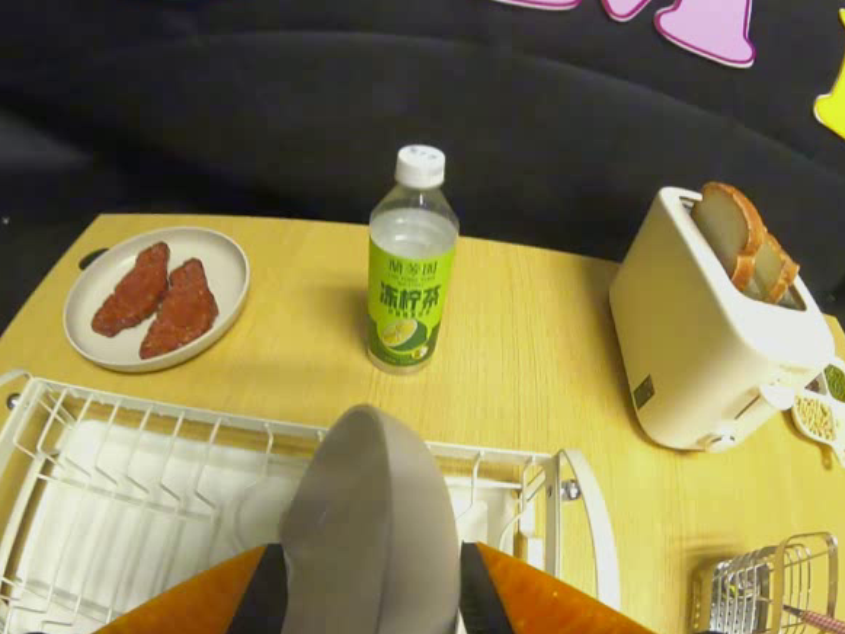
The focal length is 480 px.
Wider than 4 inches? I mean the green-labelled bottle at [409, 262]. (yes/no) no
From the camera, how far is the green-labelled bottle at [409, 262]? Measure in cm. 29.5
